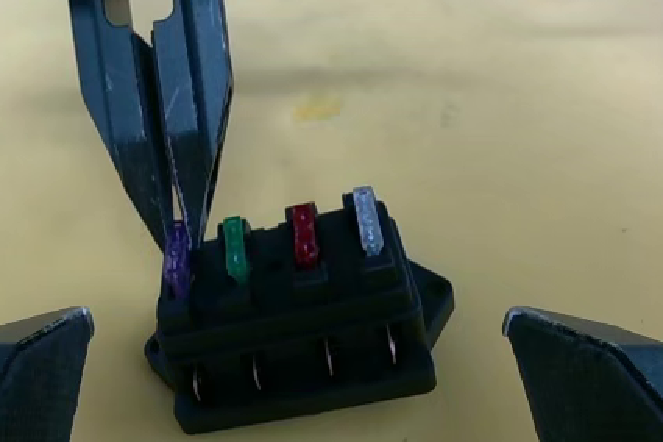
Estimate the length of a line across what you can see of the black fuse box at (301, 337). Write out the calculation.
Physical size ≈ 4.6 cm
Edge pixels: (280, 224), (316, 413)
Apparent size = √((316 - 280)² + (413 - 224)²) = 192 px
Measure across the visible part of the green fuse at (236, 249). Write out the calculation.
Physical size ≈ 1.6 cm
Edge pixels: (233, 217), (239, 282)
Apparent size = √((239 - 233)² + (282 - 217)²) = 65 px
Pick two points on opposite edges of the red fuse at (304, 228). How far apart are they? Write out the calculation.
Physical size ≈ 1.6 cm
Edge pixels: (303, 205), (308, 269)
Apparent size = √((308 - 303)² + (269 - 205)²) = 64 px
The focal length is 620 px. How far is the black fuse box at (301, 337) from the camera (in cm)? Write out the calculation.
Distance = focal length · physical size / apparent size = 620 · 4.6 / 192 = 14.9 cm
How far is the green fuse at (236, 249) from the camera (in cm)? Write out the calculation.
Distance = focal length · physical size / apparent size = 620 · 1.6 / 65 = 15.3 cm
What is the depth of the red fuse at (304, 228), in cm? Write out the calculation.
Distance = focal length · physical size / apparent size = 620 · 1.6 / 64 = 15.5 cm
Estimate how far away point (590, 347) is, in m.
0.08
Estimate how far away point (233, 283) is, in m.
0.14
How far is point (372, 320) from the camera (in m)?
0.14
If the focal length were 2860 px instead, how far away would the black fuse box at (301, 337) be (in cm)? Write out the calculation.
Distance = focal length · physical size / apparent size = 2860 · 4.6 / 192 = 68.5 cm
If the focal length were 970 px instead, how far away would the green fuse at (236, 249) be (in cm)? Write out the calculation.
Distance = focal length · physical size / apparent size = 970 · 1.6 / 65 = 23.9 cm
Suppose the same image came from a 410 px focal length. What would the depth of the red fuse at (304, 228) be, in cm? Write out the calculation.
Distance = focal length · physical size / apparent size = 410 · 1.6 / 64 = 10.2 cm
